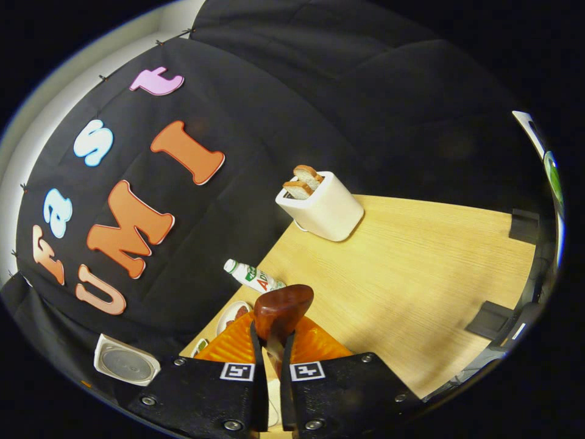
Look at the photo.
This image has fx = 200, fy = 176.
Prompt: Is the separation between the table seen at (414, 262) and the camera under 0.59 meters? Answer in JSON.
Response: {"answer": true}

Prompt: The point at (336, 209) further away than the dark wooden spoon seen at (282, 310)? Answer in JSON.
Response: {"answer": true}

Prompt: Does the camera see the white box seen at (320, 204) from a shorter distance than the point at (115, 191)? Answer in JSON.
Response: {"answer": true}

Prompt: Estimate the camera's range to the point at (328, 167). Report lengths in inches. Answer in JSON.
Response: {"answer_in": 34.1}

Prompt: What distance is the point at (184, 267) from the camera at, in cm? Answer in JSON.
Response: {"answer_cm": 68.1}

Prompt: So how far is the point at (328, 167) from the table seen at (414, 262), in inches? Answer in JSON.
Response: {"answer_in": 26.7}

